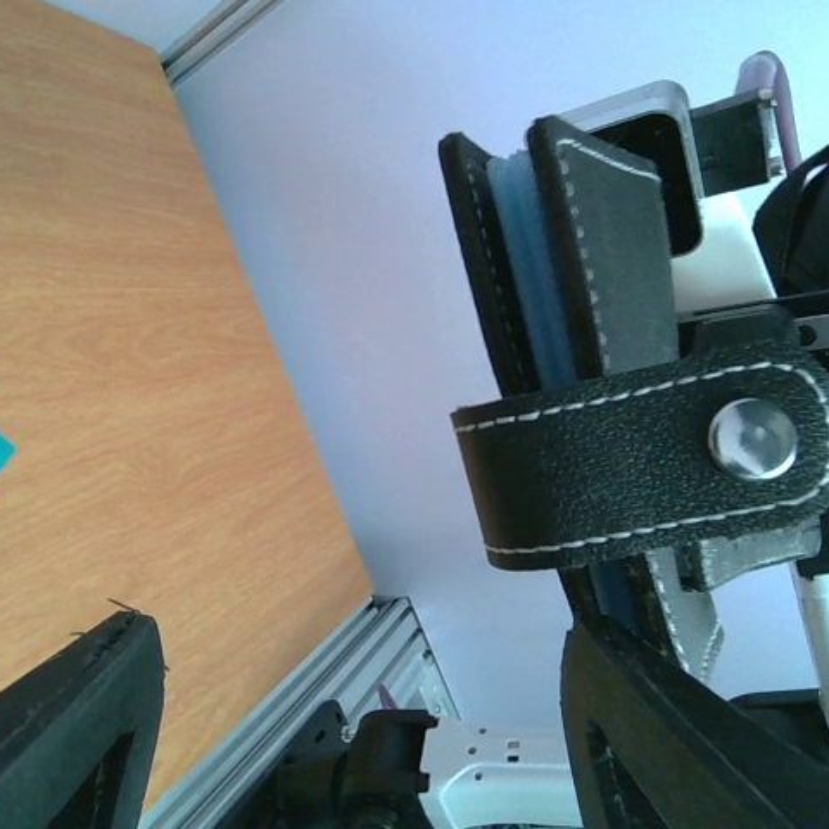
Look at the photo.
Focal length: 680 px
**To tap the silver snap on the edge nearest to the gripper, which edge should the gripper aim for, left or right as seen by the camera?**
left

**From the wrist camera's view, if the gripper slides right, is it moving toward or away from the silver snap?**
toward

